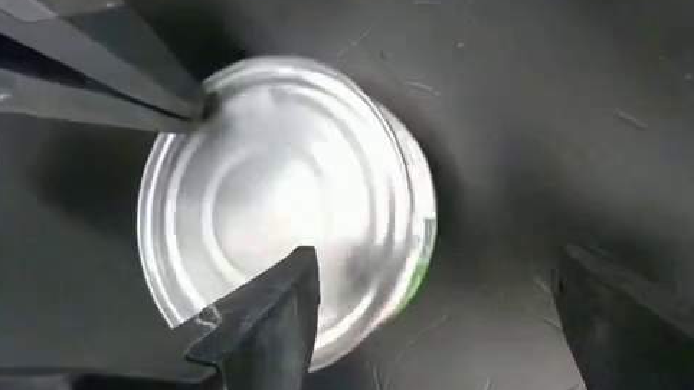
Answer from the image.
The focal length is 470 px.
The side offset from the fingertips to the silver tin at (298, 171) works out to 1.6 inches left.
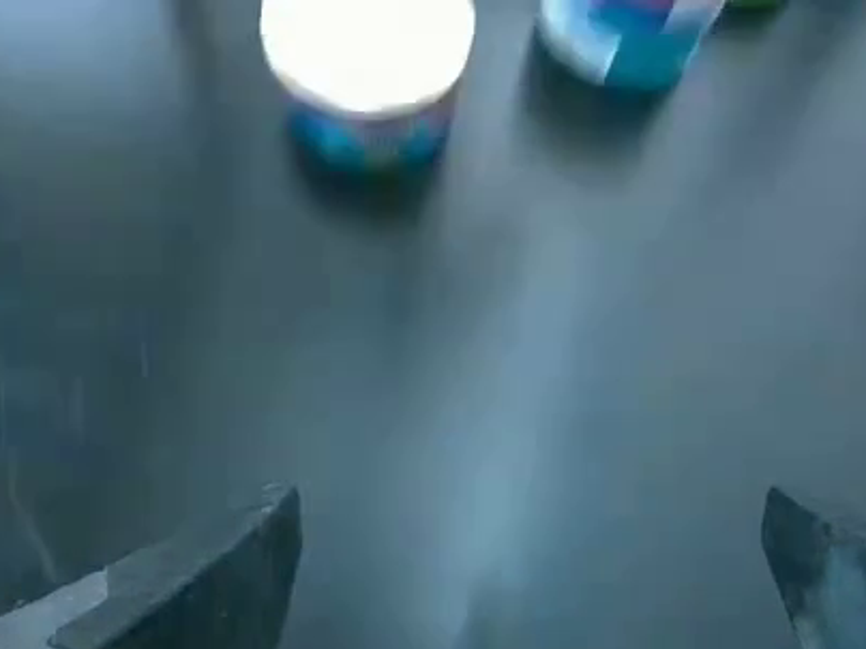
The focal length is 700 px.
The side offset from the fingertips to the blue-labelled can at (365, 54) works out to 2.2 inches left.
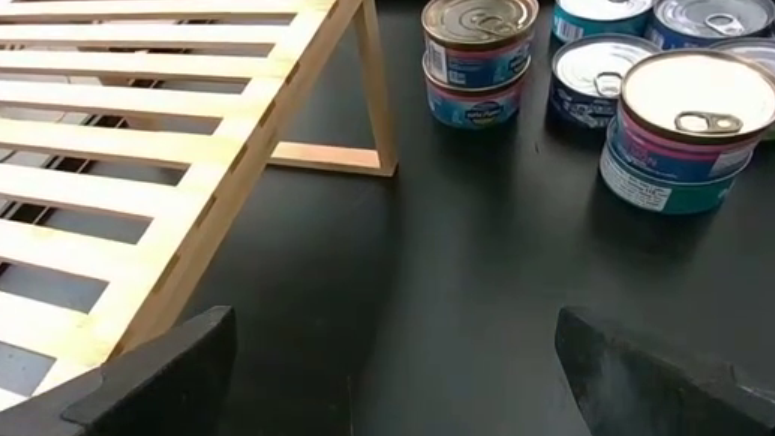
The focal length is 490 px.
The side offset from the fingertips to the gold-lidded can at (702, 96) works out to 7.9 inches right.
